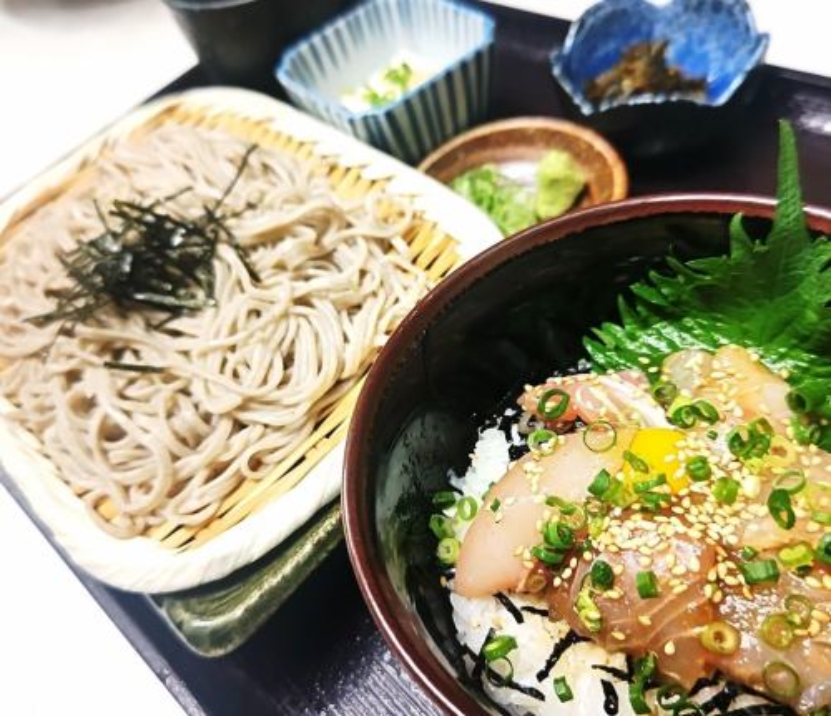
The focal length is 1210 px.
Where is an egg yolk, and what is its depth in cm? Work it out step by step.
Position in the image: (658, 456)
Endpoints: (639, 431), (682, 489)
Span in pixels = √((682 - 639)² + (489 - 431)²) = 72 px
Actual span ≈ 2.0 cm
Distance = focal length · actual span / span in pixels = 1210 · 2.0 / 72 = 33.6 cm
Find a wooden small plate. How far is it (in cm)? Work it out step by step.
Position in the image: (531, 152)
Endpoints: (431, 153), (625, 166)
Span in pixels = √((625 - 431)² + (166 - 153)²) = 194 px
Actual span ≈ 8.5 cm
Distance = focal length · actual span / span in pixels = 1210 · 8.5 / 194 = 53.0 cm
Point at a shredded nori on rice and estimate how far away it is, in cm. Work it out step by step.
Position in the image: (559, 653)
Endpoints: (537, 680), (577, 633)
Span in pixels = √((577 - 537)² + (680 - 633)²) = 62 px
Actual span ≈ 1.7 cm
Distance = focal length · actual span / span in pixels = 1210 · 1.7 / 62 = 33.2 cm
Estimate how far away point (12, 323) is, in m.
0.501
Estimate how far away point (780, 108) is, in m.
0.507
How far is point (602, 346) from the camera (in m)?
0.379
